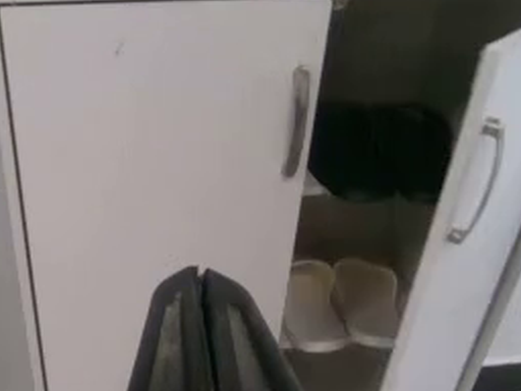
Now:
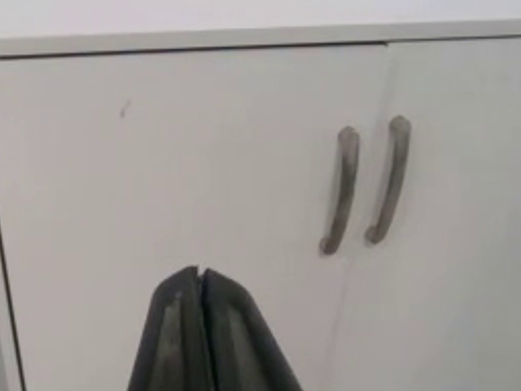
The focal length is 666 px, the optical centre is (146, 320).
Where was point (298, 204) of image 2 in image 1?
[261, 133]
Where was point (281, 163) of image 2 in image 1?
[246, 97]
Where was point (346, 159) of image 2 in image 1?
[299, 95]
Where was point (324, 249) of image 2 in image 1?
[285, 173]
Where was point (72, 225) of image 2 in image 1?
[75, 148]
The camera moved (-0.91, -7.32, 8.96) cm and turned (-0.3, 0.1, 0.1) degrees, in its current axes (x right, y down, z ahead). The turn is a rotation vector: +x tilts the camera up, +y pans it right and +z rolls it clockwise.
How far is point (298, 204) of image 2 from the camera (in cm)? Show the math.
In image 1: (261, 133)
Lens distortion: small
With the camera's turn undone = (261, 133) rotated by (0.3, -0.1, -0.1) degrees = (260, 129)
Shift in y = 129 - 204 = -75 px
Pixels from centre = 129 - 320 = -191 px
Depth = (focal length · move down - pixels from centre · move ahead) / shift = (666 · (-7.32) - (-191) · 8.96) / (-75) = (-4875.12 - (-1711.36)) / (-75) = -3163.76 / (-75) = 42.2 cm
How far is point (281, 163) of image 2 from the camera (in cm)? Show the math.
In image 1: (246, 97)
Lens distortion: small
With the camera's turn undone = (246, 97) rotated by (0.3, -0.1, -0.1) degrees = (245, 93)
Shift in y = 93 - 163 = -70 px
Pixels from centre = 93 - 320 = -227 px
Depth = (focal length · move down - pixels from centre · move ahead) / shift = (666 · (-7.32) - (-227) · 8.96) / (-70) = (-4875.12 - (-2033.92)) / (-70) = -2841.2 / (-70) = 40.6 cm
